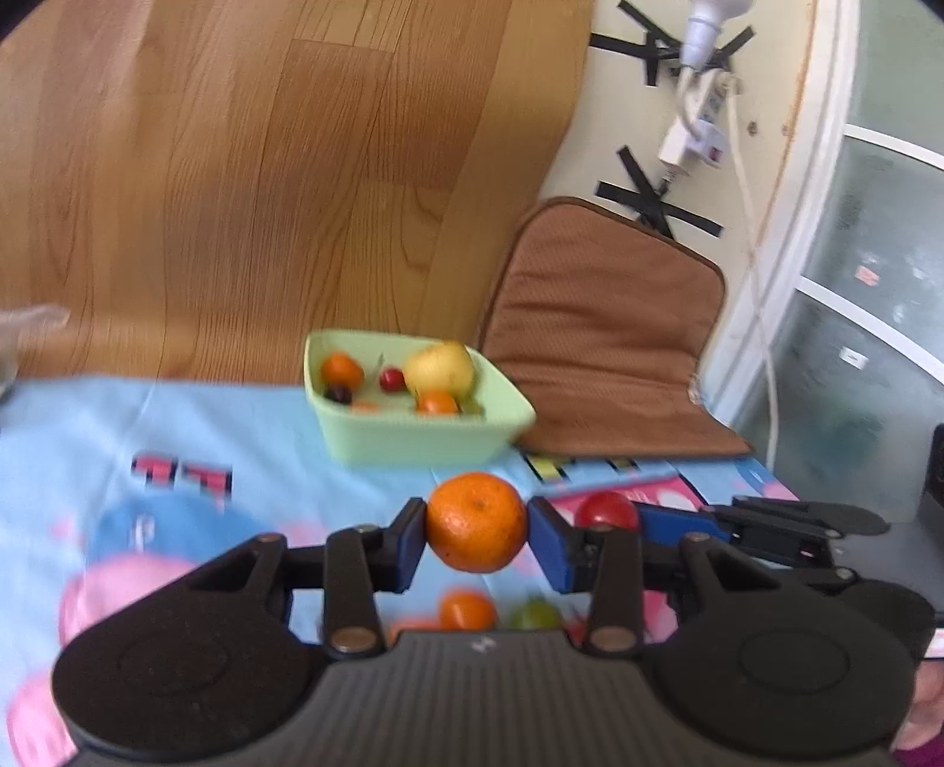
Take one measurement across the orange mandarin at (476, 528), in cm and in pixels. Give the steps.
True span ≈ 3.4 cm
Opposite edges: (476, 472), (476, 573)
Span in pixels = 573 − 472 = 101 px
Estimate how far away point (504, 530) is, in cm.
13.4
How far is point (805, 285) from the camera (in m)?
0.51
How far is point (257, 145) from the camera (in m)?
0.28
